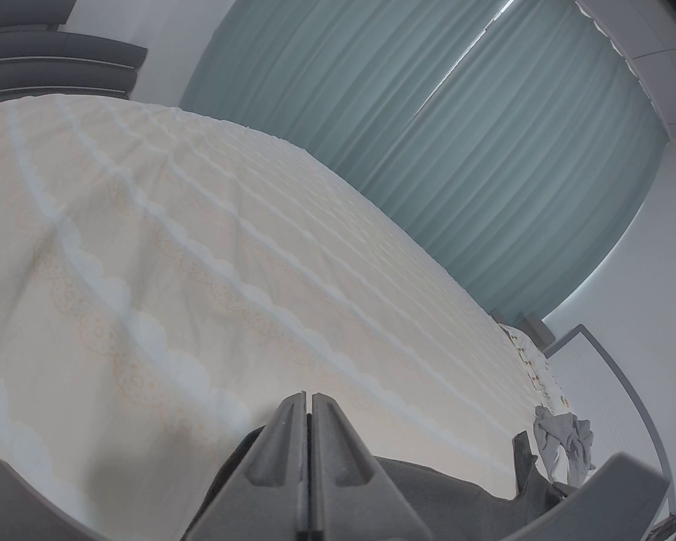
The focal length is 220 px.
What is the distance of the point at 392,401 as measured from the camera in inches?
6.58

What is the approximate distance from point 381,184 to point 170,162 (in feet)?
4.225

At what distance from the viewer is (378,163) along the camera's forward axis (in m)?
1.300

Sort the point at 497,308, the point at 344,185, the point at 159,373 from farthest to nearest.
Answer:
the point at 497,308 → the point at 344,185 → the point at 159,373

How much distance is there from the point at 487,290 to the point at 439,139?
103.1cm

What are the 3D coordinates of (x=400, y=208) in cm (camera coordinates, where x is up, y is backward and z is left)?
(38.0, -136.9, -39.2)

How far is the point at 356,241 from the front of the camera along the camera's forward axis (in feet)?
1.350

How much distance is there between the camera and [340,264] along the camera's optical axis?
290 millimetres

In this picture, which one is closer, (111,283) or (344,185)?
(111,283)

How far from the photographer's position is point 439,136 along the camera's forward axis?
117.5cm

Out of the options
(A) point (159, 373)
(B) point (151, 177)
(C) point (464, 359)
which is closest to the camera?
(A) point (159, 373)

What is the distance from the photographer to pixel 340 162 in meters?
1.335

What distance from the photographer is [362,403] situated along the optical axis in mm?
145

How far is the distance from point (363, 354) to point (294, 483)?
148 millimetres

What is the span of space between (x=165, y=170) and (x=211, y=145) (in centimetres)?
17.5

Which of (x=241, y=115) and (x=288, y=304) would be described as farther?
(x=241, y=115)

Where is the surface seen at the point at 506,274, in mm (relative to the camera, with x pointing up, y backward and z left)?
(-13, -1372, -1155)

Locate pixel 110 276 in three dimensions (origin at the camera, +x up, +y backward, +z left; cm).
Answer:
(-0.1, -8.5, 12.2)

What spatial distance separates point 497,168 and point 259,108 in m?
1.554

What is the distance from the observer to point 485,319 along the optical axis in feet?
3.186

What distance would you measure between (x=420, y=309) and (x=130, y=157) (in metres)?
0.455

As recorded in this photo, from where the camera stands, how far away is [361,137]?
1262 mm

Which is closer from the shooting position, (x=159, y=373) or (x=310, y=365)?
(x=159, y=373)
